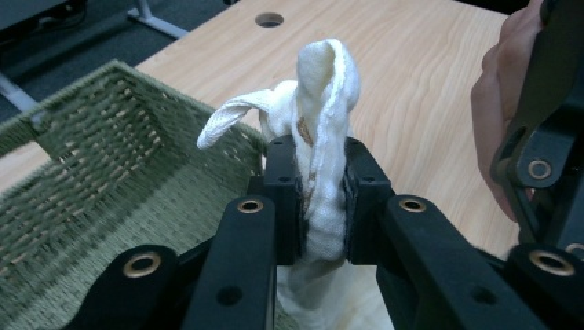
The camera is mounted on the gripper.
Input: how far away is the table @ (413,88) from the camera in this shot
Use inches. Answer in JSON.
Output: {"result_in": 16.1}
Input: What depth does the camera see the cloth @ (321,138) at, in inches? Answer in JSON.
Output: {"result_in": 3.7}
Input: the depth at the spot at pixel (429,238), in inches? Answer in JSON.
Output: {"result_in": 2.5}
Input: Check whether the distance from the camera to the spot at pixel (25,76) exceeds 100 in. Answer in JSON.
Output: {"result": false}
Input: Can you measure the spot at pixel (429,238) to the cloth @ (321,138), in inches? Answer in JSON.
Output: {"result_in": 1.7}
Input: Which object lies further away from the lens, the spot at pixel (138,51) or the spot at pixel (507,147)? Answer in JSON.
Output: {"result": "spot at pixel (138,51)"}
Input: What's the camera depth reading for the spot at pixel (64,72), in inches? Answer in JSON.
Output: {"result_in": 56.8}
